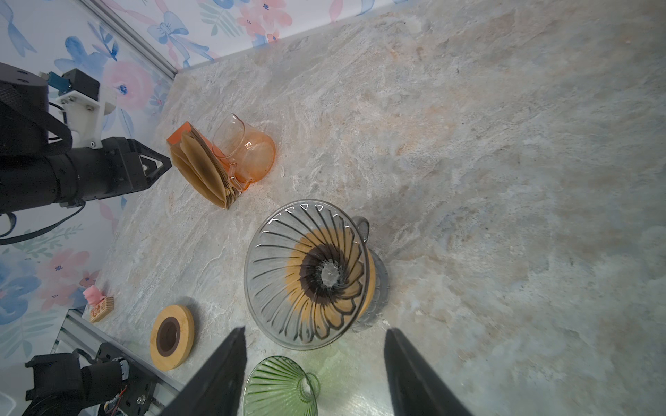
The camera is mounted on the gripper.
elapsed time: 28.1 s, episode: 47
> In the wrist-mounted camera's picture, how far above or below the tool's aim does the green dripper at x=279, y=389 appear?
Moving 9.5 in down aligns it.
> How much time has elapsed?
The elapsed time is 28.1 s.
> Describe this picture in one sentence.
A wrist or hand-held gripper camera looks down on a grey marbled surface with clear, green and orange ribbed coffee drippers, some brown paper filters and a round wooden item, with flowery wallpaper and other robot equipment at the left.
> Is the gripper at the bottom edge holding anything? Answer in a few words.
No clear grip on anything
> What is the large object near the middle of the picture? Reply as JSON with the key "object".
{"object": "clear ribbed coffee dripper"}
